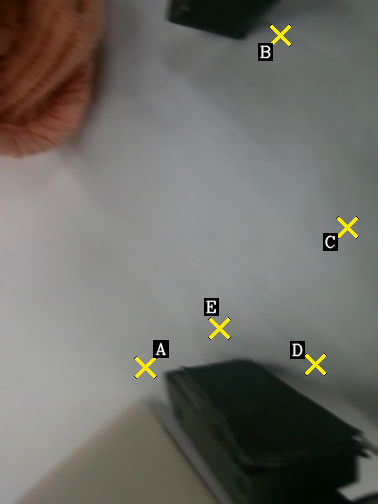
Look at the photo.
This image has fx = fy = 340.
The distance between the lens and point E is 101 mm.
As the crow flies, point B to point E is 83 mm.
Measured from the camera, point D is 91 mm away.
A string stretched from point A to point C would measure 73 mm.
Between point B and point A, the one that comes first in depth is point B.
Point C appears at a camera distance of 86 mm.
